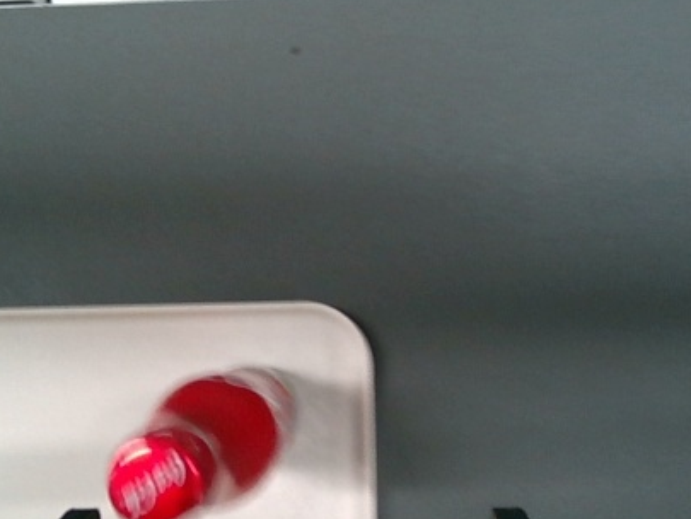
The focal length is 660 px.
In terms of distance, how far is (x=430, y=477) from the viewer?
35.9cm

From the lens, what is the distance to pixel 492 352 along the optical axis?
36.9 centimetres

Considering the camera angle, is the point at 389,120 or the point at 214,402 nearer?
the point at 214,402

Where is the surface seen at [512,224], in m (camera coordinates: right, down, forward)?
(0.095, -0.020, 0.378)

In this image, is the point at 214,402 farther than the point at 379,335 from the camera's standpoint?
No

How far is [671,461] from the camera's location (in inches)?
14.32

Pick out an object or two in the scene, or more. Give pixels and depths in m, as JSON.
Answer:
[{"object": "bottle", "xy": [198, 456], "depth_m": 0.218}]

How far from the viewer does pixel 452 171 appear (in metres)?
0.381

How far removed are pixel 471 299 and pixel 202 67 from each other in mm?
205

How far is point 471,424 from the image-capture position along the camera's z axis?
363 mm

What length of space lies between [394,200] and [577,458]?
0.177 m

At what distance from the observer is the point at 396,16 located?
1.288 feet

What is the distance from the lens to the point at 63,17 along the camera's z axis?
0.388 m

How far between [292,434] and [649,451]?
0.654ft

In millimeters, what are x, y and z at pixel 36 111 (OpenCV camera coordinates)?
(-179, -85, 380)

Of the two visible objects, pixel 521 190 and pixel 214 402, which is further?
pixel 521 190

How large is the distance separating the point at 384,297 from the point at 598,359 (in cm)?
12.5

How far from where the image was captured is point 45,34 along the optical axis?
386 millimetres
